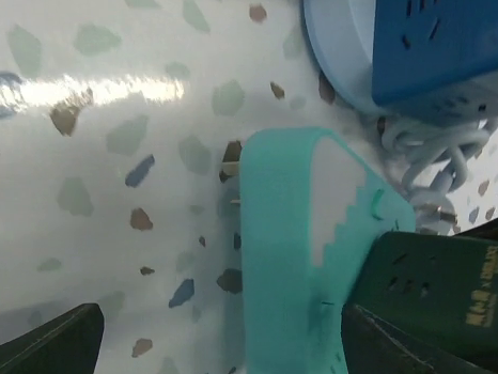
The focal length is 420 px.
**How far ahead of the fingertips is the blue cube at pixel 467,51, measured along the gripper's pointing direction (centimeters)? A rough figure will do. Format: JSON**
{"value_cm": 7}

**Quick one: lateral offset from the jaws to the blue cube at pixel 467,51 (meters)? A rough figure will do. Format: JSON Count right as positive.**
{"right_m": 0.09}

